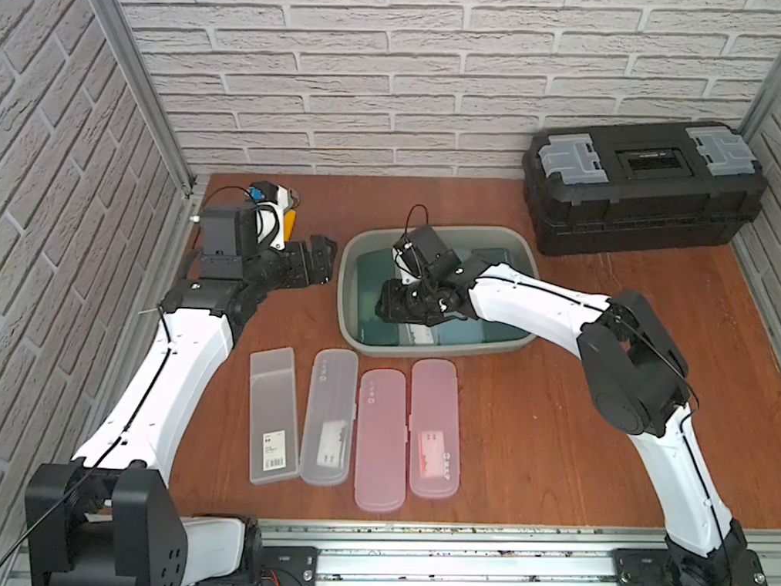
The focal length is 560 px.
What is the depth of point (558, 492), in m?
0.833
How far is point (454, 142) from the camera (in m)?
1.191
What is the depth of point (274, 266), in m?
0.720
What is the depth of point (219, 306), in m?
0.572
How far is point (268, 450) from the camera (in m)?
0.841
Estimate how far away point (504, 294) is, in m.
0.684
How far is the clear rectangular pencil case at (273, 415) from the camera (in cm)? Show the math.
Edge pixels: (273, 349), (273, 481)
Real size ~ 20.9 cm
Apparent size = 481 - 349 = 132 px
Distance = focal length * real size / apparent size = 560 * 20.9 / 132 = 88.7 cm
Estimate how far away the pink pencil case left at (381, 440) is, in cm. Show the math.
Edge pixels: (381, 368), (381, 513)
Real size ~ 22.0 cm
Apparent size = 513 - 368 = 145 px
Distance = focal length * real size / apparent size = 560 * 22.0 / 145 = 85.0 cm
